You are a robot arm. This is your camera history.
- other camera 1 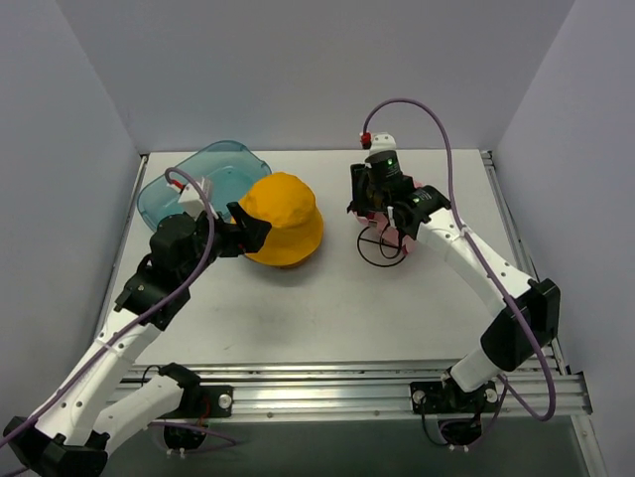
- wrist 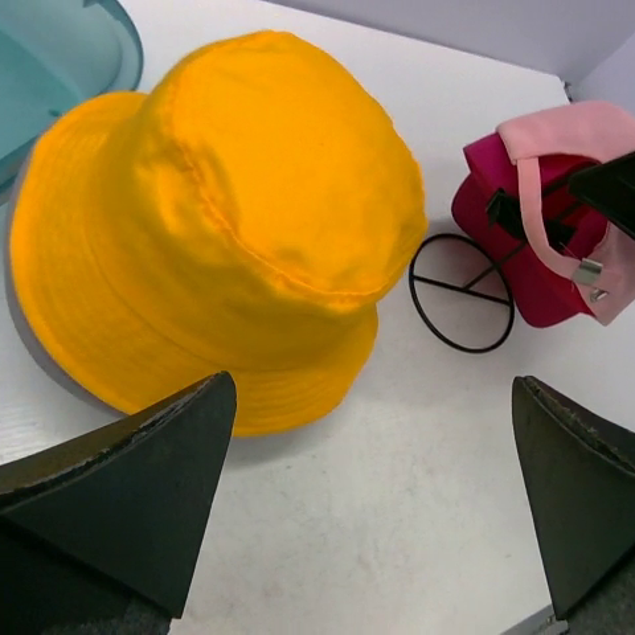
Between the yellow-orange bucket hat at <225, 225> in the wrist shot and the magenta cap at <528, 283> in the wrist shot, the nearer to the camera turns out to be the yellow-orange bucket hat.
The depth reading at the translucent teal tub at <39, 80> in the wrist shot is 16.7 inches.
